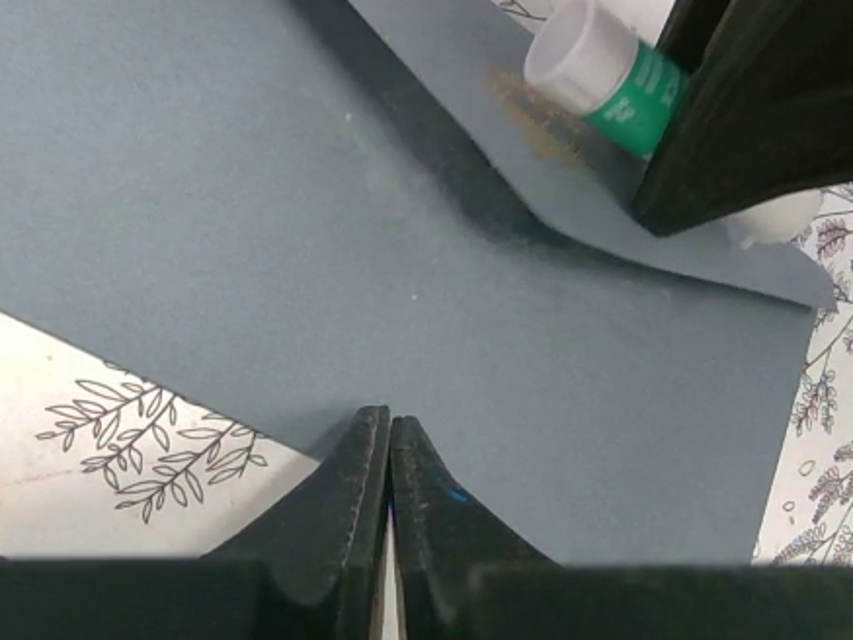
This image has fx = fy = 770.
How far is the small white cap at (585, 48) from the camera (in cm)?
13.9
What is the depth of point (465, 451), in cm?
16.1
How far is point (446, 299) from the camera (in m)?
0.162
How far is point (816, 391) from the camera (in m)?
0.218
